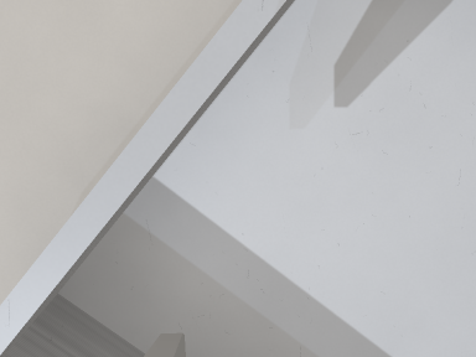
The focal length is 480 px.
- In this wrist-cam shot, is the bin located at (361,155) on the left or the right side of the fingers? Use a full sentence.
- To bring the tool in line with the bin, nudge it right.
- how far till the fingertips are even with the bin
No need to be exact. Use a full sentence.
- The remaining forward travel before the fingers are even with the bin is 7 cm.
